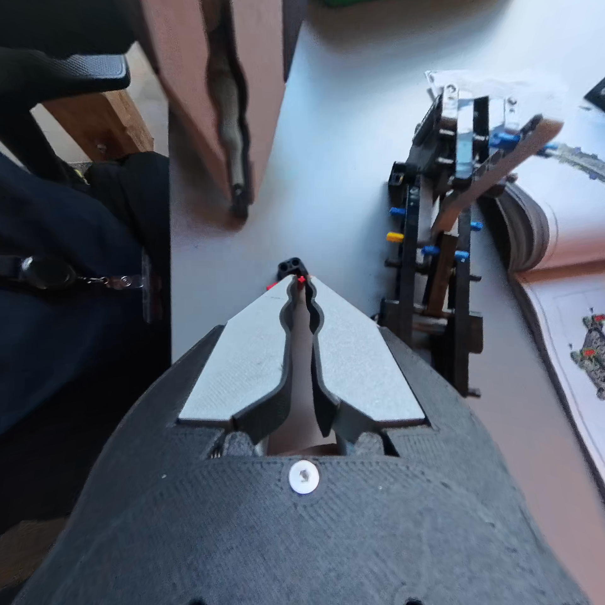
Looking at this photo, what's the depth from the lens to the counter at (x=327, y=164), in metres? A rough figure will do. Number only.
0.19
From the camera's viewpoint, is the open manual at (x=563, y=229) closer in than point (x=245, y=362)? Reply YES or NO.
NO
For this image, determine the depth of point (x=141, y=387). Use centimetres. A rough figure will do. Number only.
27
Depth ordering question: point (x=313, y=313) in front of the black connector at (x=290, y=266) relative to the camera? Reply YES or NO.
YES
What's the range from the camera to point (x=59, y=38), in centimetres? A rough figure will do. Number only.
22
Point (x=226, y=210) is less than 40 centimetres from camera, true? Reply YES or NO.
YES
